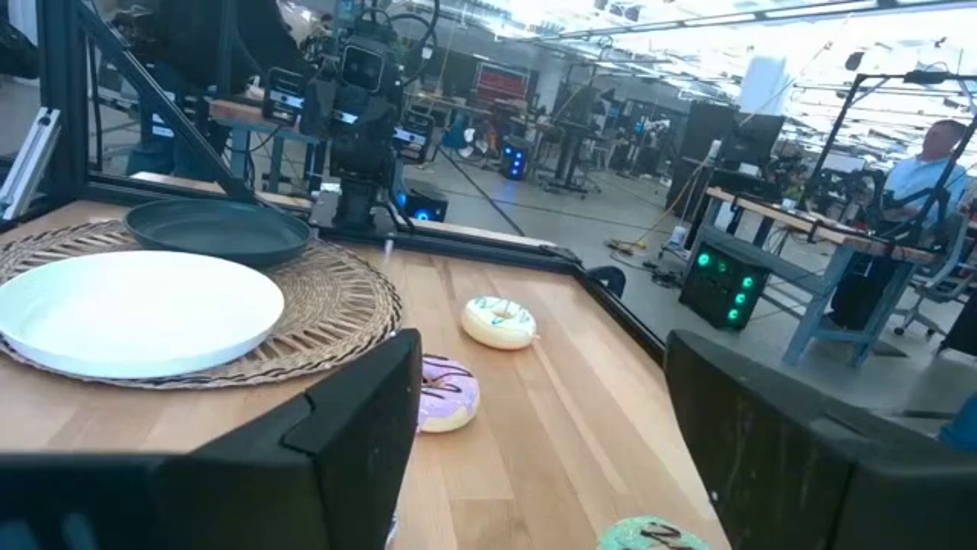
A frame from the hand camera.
Q1. How should the gripper move laterally to back off from the pink donut at 449,387: to the right or to the left?
A1. right

Q2. Should the gripper move up or down in the image if it needs to get away from the pink donut at 449,387?
A2. up

